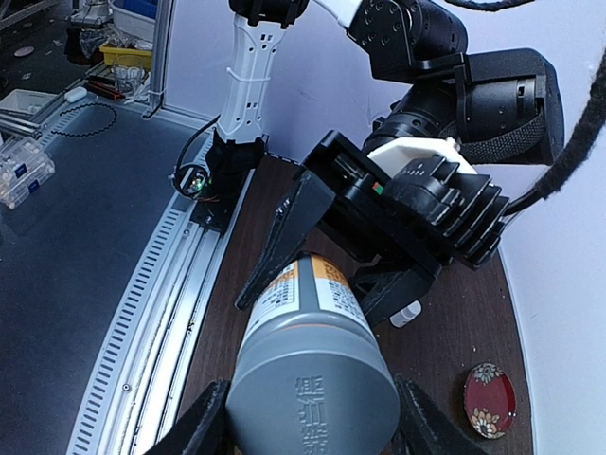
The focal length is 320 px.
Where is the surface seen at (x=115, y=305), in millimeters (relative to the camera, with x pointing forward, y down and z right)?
(405, 119, -282)

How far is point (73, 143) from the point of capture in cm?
54.7

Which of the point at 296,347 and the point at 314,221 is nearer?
the point at 296,347

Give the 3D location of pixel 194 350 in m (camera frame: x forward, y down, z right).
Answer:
(0.413, 0.178, -0.160)

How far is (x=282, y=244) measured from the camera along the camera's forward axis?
154 mm

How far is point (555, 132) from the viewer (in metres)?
0.136

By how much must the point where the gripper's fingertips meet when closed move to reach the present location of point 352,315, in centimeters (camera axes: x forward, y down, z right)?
(1.2, -2.4, 1.3)

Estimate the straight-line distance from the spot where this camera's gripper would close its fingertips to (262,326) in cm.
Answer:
2.8

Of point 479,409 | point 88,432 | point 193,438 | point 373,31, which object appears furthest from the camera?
point 479,409

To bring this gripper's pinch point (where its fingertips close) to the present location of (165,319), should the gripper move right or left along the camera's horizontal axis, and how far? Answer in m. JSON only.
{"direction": "left", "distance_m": 0.209}

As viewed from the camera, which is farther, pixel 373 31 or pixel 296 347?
pixel 373 31

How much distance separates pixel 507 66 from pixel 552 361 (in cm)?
71.5

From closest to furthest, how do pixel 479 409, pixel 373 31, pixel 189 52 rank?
pixel 373 31 < pixel 479 409 < pixel 189 52

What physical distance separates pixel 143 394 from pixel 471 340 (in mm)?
606

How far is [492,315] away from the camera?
647mm

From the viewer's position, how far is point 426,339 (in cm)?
55.0

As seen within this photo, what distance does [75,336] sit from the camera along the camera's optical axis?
354 mm

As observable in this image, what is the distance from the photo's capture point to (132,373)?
359 mm

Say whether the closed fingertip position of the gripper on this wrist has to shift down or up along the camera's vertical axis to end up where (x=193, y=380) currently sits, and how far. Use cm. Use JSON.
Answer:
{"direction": "down", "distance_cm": 15.9}

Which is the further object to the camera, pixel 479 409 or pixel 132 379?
pixel 479 409

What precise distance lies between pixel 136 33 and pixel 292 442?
985 millimetres

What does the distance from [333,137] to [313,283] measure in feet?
0.254

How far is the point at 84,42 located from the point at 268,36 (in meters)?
0.736

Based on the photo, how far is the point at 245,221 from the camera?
58.6 cm

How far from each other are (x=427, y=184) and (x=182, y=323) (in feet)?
1.423

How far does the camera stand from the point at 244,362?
86 millimetres

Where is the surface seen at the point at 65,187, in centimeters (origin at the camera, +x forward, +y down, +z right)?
(48.4, -7.1, -45.5)
